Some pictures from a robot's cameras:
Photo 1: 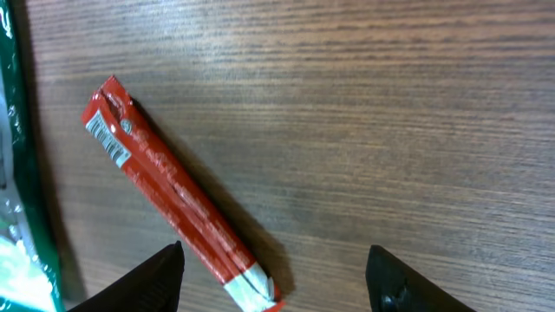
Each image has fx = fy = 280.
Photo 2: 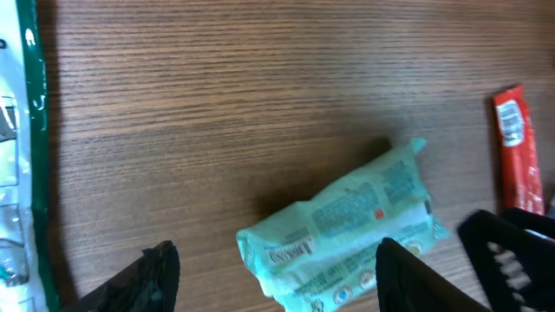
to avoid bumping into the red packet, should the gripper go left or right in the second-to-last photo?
right
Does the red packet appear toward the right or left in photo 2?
right
